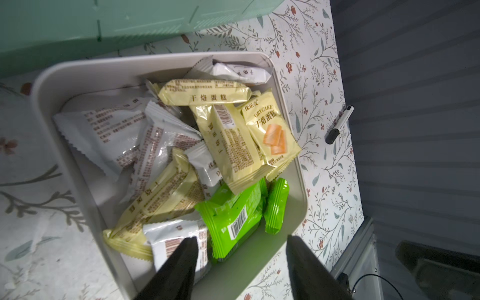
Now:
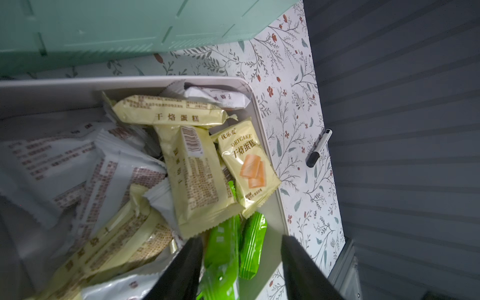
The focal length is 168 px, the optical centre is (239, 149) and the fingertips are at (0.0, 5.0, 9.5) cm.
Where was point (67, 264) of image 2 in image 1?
[130, 208]
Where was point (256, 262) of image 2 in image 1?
[279, 221]
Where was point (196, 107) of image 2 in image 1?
[224, 86]
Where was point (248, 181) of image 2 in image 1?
[270, 148]
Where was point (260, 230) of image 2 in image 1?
[283, 193]
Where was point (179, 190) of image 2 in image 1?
[222, 158]
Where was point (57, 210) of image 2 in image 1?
[119, 168]
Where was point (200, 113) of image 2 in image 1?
[227, 92]
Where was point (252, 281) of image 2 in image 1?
[275, 236]
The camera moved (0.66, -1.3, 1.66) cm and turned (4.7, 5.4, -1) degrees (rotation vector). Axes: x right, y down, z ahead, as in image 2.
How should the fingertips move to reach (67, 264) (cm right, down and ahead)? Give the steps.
Same point in image 1: (130, 208)
Lens distortion: small
Without the rotation = (130, 208) rotated by (-4.7, -5.4, 1) degrees = (100, 227)
Disparity in y = 227 - 264 = -37 px
Pixels from centre = 227 - 149 = 78 px
Depth = (focal length * move down - pixels from centre * move ahead) / disparity = (168 * (-1.3) - 78 * 1.66) / (-37) = (-218.4 - 129.48) / (-37) = -347.88 / (-37) = 9.4 cm
Right of the camera: about -9.6 cm
Down from the camera: about 6.0 cm
Offset = (right, down, depth) - fingertips = (-9.6, 6.0, 9.4) - (0.0, 5.0, 9.5) = (-9.6, 1.0, -0.1) cm
Is that point where the fingertips would close? no
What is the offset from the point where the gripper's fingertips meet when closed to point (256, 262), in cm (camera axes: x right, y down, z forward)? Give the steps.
Same point in image 1: (279, 221)
Lens distortion: small
Without the rotation = (279, 221) rotated by (-4.7, -5.4, 1) degrees = (262, 237)
Disparity in y = 237 - 262 = -25 px
Pixels from centre = 237 - 149 = 88 px
Depth = (focal length * move down - pixels from centre * move ahead) / disparity = (168 * (-1.3) - 88 * 1.66) / (-25) = (-218.4 - 146.08) / (-25) = -364.48 / (-25) = 14.6 cm
Right of the camera: about 1.4 cm
Down from the camera: about 9.2 cm
Offset = (right, down, depth) - fingertips = (1.4, 9.2, 14.6) - (0.0, 5.0, 9.5) = (1.4, 4.2, 5.1) cm
Is that point where the fingertips would close? no
